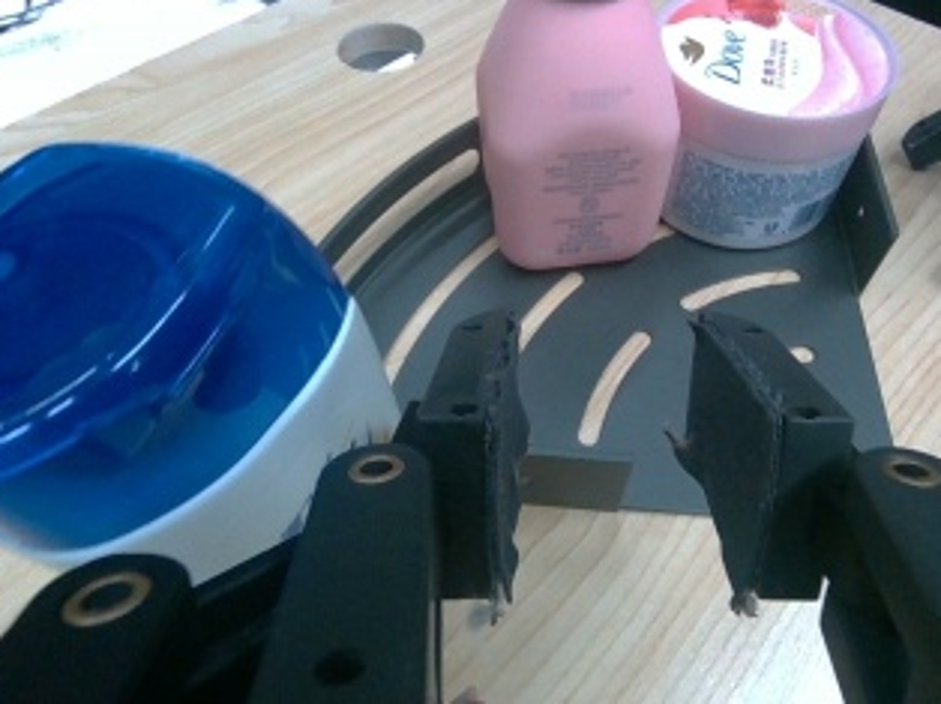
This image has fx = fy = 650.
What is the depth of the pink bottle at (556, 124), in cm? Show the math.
Actual size ≈ 6.7 cm
Edges: (483, 131), (675, 115)
Apparent size = √((675 - 483)² + (131 - 115)²) = 193 px
Depth = focal length · actual size / apparent size = 650 · 6.7 / 193 = 22.6 cm
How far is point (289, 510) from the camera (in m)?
0.075
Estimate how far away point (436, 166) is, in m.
0.272
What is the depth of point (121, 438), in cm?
6.3
